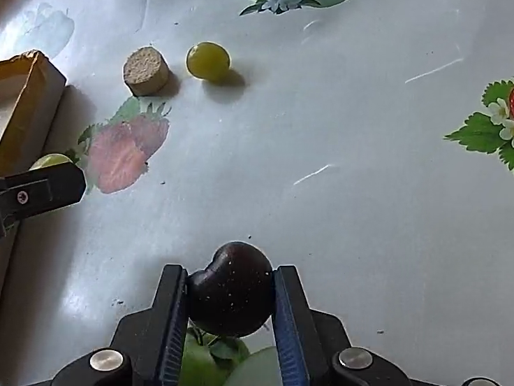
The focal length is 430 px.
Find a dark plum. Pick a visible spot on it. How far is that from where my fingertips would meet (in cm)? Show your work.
Where the fingertips would meet: at (230, 286), depth: about 12.9 cm
Dark plum: at (231, 296), depth: about 11.7 cm
Forward = object depth - fingertip depth = 11.7 - 12.9 = -1.2 cm
Right of the fingertips: about 0.0 cm
Down from the fingertips: about 0.0 cm
Straight-line distance = sqrt(forward^2 + right^2 + down^2) = sqrt((-1.2)^2 + 0.0^2 + 0.0^2) = 1.2 cm
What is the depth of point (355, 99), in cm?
21.7
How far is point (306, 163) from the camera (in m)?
0.21
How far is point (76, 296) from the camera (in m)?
0.22
